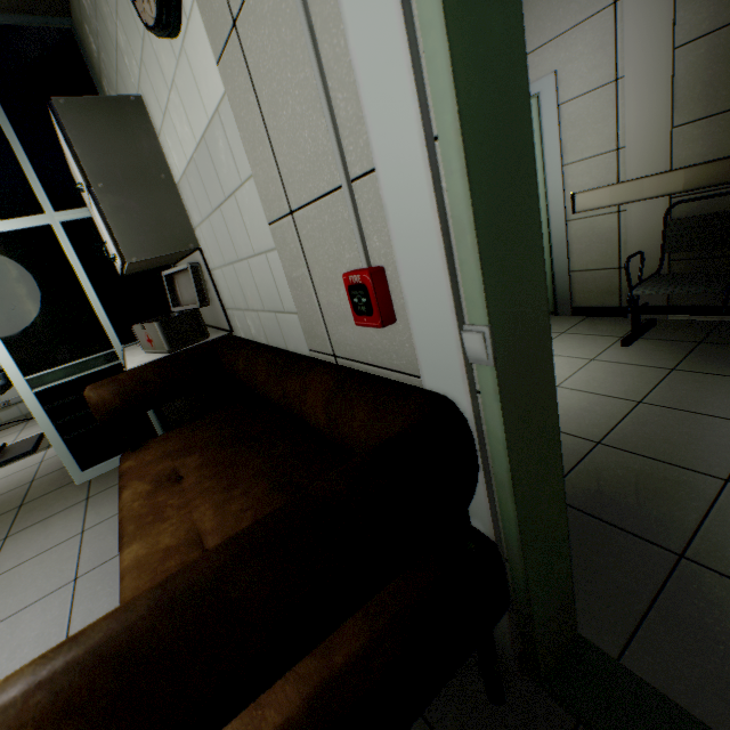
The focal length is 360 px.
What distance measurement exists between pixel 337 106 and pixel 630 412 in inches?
87.9

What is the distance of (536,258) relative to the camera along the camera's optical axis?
0.75 meters

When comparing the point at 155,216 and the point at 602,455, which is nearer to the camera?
the point at 602,455

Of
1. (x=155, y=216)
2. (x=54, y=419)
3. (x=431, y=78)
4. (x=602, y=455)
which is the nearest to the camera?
(x=431, y=78)

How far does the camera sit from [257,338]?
2031 mm

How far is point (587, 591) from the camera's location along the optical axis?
127 cm

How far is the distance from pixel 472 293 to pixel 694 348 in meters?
2.86

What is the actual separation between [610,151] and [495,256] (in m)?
3.37

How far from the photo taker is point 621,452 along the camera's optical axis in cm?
184

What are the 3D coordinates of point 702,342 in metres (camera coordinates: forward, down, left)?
(2.64, -0.16, -2.44)

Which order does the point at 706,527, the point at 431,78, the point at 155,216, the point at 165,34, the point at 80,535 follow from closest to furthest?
1. the point at 431,78
2. the point at 165,34
3. the point at 706,527
4. the point at 155,216
5. the point at 80,535

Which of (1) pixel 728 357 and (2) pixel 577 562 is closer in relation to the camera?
(2) pixel 577 562

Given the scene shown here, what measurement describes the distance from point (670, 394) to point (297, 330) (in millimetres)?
2229

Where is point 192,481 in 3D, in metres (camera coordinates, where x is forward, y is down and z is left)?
(1.55, 0.50, 0.74)

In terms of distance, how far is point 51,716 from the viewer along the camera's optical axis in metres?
0.40

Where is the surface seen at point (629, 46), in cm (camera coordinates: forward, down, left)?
(269, -235, -195)

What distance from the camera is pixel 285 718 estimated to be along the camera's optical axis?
0.67 m

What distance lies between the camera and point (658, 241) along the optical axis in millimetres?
2996

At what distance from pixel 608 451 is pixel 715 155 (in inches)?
93.8

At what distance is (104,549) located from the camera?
2.17m

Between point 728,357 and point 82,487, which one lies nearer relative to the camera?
point 728,357

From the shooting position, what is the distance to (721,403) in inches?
78.3

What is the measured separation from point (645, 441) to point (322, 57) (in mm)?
2142
